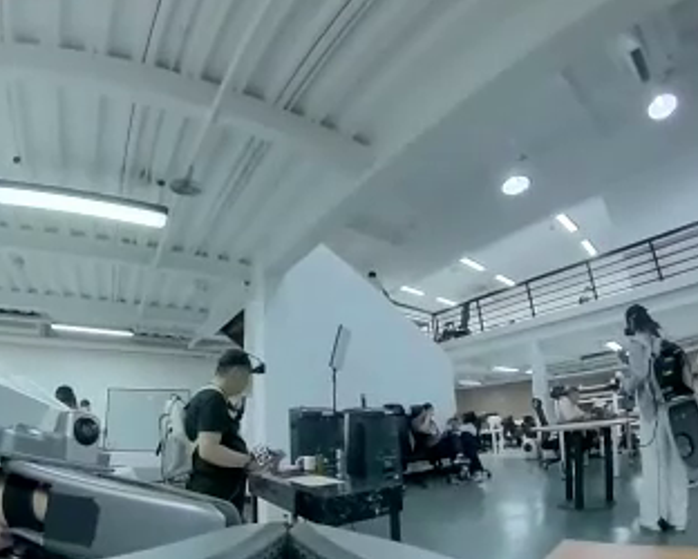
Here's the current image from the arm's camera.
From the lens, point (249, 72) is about 1669 millimetres away.
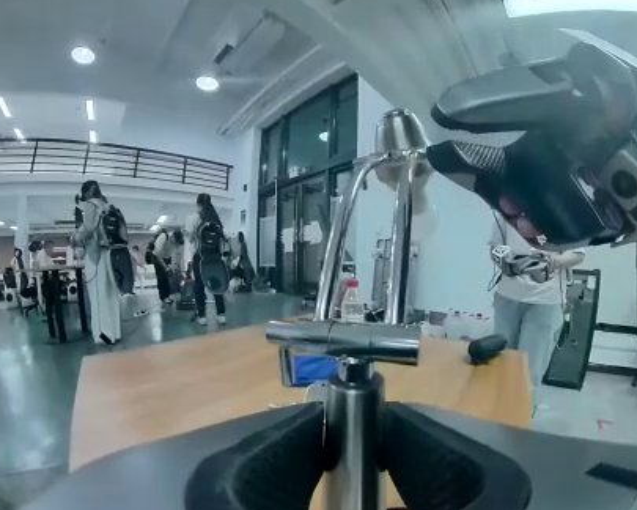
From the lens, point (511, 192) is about 117 millimetres away.
